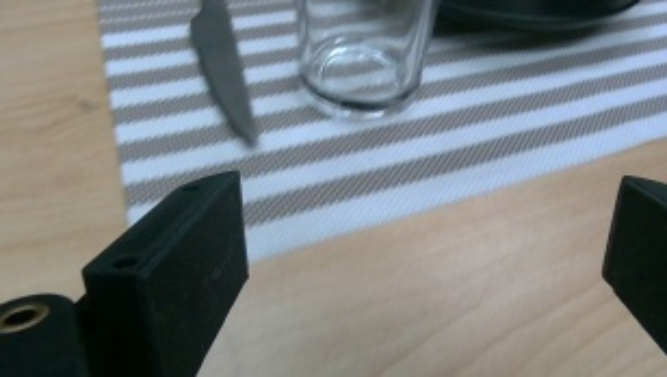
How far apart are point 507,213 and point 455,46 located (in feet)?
0.368

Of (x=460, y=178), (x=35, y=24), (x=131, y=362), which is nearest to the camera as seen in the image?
(x=131, y=362)

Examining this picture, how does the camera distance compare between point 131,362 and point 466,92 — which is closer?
point 131,362

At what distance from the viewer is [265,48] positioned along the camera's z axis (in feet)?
0.800

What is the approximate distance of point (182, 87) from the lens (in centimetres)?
22.4

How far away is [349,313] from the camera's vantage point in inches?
6.16

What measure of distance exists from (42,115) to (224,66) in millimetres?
78

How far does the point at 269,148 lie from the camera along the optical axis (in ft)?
0.661

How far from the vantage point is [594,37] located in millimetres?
264

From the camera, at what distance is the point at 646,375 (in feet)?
0.469

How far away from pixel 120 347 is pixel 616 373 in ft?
0.482

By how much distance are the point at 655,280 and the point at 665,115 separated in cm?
19.0

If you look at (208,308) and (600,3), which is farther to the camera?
(600,3)

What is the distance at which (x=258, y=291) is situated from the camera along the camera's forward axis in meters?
0.161

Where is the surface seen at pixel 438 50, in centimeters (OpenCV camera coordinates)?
(5.7, -7.4, 24.9)

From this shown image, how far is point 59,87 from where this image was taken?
0.222 metres

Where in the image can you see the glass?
(367, 18)

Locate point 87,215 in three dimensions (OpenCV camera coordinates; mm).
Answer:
(-88, 10, 179)

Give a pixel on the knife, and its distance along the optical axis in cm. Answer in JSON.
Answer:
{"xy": [219, 48], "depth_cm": 23.6}
